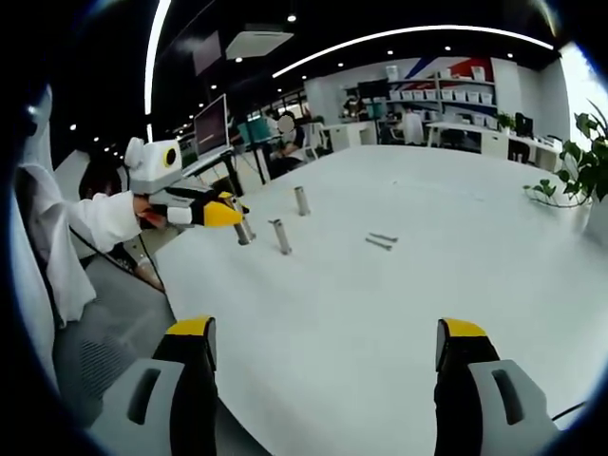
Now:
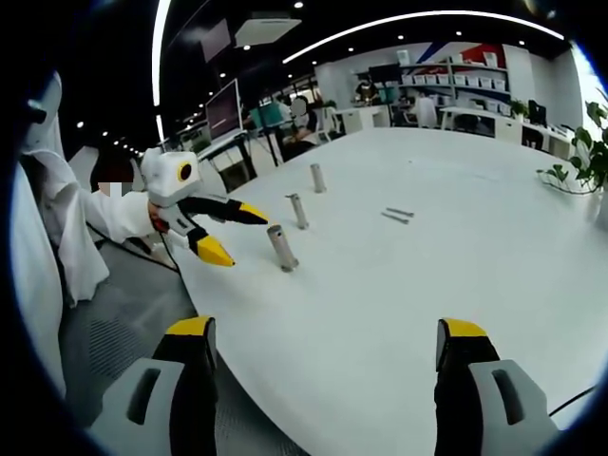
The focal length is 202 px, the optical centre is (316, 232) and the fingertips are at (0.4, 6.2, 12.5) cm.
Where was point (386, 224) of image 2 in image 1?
[370, 250]
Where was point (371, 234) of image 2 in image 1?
[355, 260]
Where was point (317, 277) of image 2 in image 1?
[302, 300]
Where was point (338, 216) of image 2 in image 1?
[321, 241]
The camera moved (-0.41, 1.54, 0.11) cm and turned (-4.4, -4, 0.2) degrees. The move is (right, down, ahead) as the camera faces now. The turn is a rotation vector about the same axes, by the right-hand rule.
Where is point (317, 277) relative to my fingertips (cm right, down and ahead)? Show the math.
Match in image 1: (302, 300)
Lens distortion: too large to triangulate
Estimated depth ≈ 25.0 cm
Right of the camera ≈ 0.2 cm
Down from the camera ≈ 5.7 cm
Offset = (right, down, depth) − fingertips = (0.2, 5.7, 25.0) − (0.4, 6.2, 12.5) = (-0.2, -0.5, 12.5) cm
If I closed now, would that point be between the fingertips? no
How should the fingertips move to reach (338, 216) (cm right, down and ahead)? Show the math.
Match in image 1: (321, 241)
Lens distortion: small
With the camera's turn undone = (321, 241) rotated by (4.4, 4, -0.2) degrees = (335, 225)
Parallax in y = 225 − 216 = 9 px, too small to triangulate
Estimated depth ≈ 35.5 cm
Right of the camera ≈ 4.0 cm
Down from the camera ≈ -2.9 cm
Offset = (right, down, depth) − fingertips = (4.0, -2.9, 35.5) − (0.4, 6.2, 12.5) = (3.6, -9.1, 23.0) cm
If I closed now, would that point be between the fingertips? no
